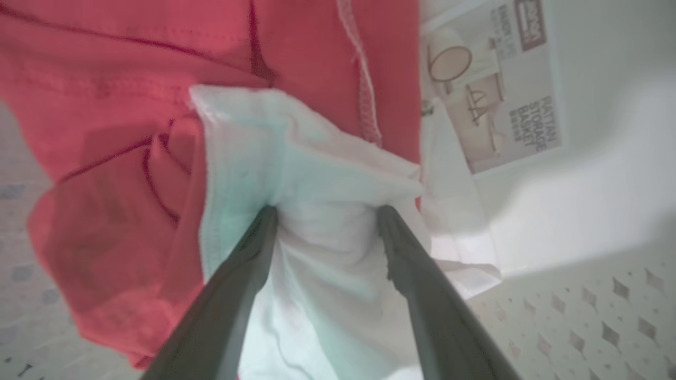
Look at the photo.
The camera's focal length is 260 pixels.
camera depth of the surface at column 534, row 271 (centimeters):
13
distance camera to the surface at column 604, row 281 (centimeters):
12
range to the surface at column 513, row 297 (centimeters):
13
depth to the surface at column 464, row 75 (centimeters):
9
